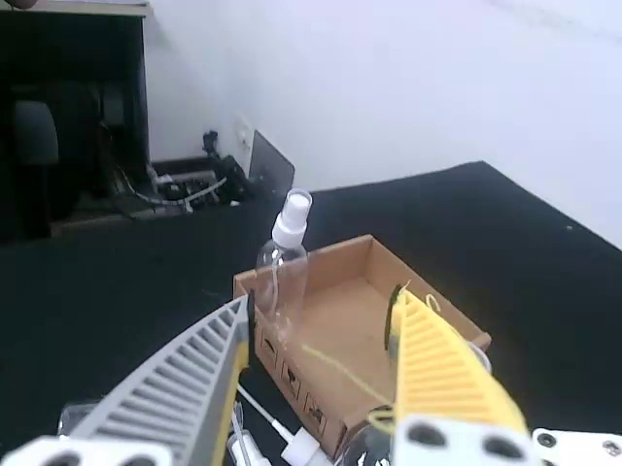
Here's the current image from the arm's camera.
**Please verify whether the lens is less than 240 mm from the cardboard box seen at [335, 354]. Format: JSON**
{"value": false}

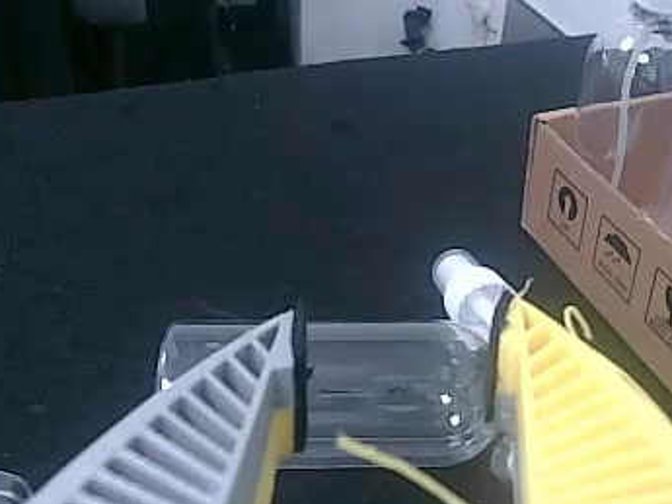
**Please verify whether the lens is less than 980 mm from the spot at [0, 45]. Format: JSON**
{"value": true}

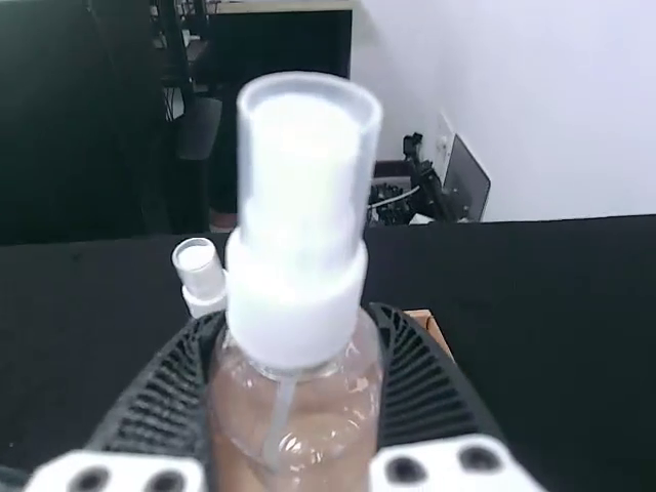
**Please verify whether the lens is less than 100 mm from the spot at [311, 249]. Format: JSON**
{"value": true}

